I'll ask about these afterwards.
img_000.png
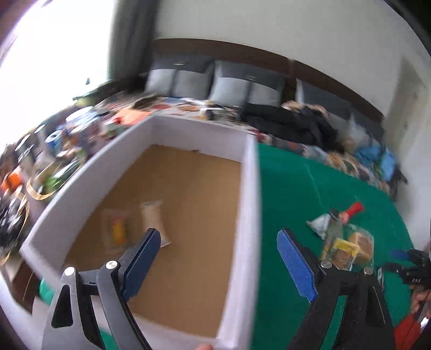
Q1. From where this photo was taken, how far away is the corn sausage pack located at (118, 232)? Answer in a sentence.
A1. The z-distance from the camera to the corn sausage pack located at (118, 232) is 25.7 centimetres.

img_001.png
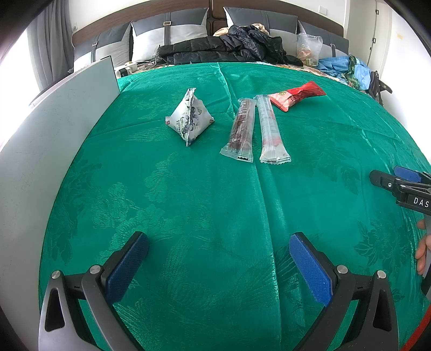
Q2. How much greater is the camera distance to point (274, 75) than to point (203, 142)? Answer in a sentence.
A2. Relative to the camera, point (274, 75) is deeper than point (203, 142) by 17.0 centimetres.

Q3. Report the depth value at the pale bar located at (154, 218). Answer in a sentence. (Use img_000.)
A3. The camera sees the pale bar located at (154, 218) at a depth of 30.4 centimetres.

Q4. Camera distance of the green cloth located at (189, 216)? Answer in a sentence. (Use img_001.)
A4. The camera depth at the green cloth located at (189, 216) is 12.5 centimetres.

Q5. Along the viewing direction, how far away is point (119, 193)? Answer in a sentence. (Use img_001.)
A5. The camera depth at point (119, 193) is 13.7 centimetres.

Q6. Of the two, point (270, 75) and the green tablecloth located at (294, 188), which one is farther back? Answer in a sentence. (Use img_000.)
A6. Of point (270, 75) and the green tablecloth located at (294, 188), the one farther from the camera is point (270, 75).

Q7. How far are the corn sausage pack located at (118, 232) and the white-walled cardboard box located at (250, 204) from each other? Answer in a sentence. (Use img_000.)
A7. As the crow flies, the corn sausage pack located at (118, 232) to the white-walled cardboard box located at (250, 204) is 23.8 centimetres.

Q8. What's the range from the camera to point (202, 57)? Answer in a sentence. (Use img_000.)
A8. The estimated depth of point (202, 57) from the camera is 113.3 centimetres.

